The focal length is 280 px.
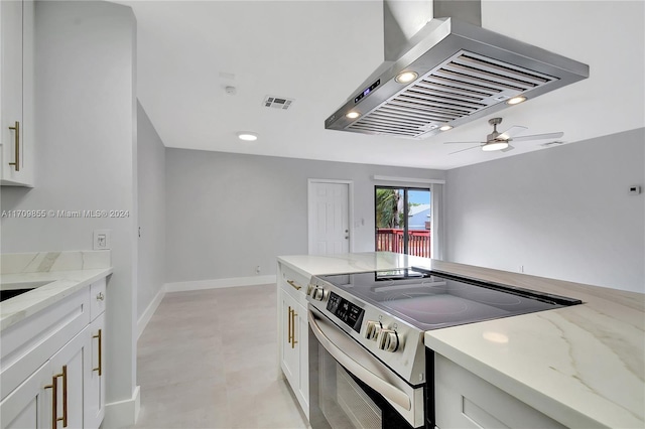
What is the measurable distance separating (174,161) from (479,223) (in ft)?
19.7

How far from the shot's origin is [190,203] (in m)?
4.74

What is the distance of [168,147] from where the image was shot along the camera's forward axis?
182 inches

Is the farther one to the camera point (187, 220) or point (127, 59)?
point (187, 220)

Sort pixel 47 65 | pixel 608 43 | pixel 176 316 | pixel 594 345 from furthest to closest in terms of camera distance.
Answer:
pixel 176 316
pixel 608 43
pixel 47 65
pixel 594 345

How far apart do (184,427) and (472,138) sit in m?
4.60

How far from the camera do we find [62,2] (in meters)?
1.57

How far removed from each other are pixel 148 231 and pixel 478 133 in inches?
175

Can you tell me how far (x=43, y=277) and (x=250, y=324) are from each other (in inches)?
82.1

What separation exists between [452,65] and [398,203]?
6.00m

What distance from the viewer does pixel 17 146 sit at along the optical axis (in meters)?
1.35

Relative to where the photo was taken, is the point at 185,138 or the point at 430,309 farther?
the point at 185,138

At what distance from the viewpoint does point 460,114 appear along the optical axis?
1319 mm

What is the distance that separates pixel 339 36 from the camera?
6.12ft

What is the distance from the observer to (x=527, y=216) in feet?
16.5

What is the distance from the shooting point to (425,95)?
3.72ft

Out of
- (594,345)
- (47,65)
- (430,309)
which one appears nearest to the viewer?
(594,345)

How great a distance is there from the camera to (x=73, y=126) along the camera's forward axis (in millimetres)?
1568

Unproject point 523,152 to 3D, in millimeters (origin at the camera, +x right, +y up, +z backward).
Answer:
(3579, 1103, -5023)

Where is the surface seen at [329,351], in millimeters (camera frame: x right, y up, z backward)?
(26, -551, -1130)

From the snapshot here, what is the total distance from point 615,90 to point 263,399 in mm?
3977

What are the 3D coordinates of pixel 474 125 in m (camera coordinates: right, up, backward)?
(1.89, 1.11, -3.52)

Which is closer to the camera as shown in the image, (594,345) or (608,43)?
(594,345)
